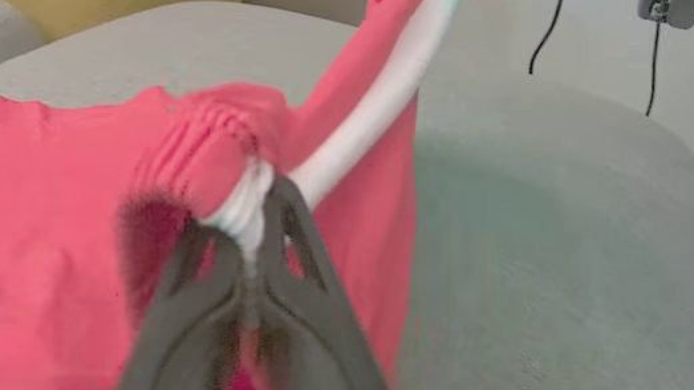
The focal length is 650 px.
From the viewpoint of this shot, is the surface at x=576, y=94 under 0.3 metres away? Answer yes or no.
No.
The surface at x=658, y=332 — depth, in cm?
33.4 centimetres.
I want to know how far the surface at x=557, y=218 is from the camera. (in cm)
38.4 centimetres.
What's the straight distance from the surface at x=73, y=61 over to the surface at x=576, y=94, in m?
0.398 metres.
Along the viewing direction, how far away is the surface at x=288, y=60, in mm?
495 millimetres.
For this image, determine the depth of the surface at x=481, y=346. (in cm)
28.8 centimetres.
